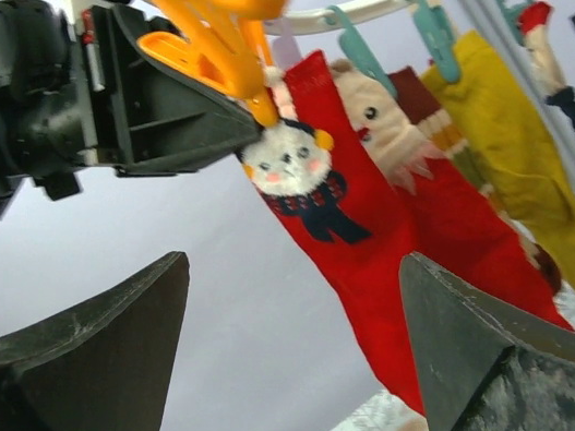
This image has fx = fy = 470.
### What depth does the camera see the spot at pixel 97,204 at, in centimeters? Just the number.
68.6

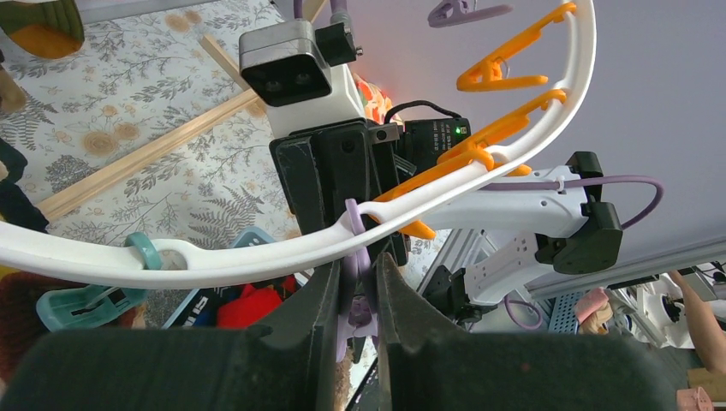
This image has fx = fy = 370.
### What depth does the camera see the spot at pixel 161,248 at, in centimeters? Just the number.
10.1

